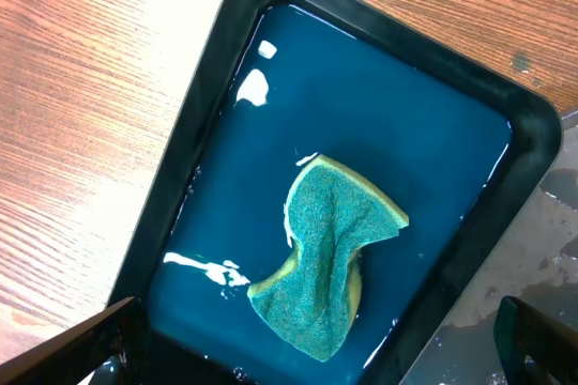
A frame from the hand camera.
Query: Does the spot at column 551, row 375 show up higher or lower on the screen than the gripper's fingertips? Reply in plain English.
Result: In the photo, the spot at column 551, row 375 appears lower than the gripper's fingertips.
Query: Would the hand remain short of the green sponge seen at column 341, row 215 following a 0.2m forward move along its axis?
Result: nope
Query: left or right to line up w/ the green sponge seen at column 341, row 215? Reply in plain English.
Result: To reach the green sponge seen at column 341, row 215, the hand has to go right.
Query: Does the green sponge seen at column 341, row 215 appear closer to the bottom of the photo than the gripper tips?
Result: Nope.
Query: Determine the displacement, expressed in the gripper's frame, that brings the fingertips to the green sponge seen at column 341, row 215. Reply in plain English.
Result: In the end effector's own frame, reaching the green sponge seen at column 341, row 215 takes a move of 0.011m to the right, 0.027m down and 0.104m forward.
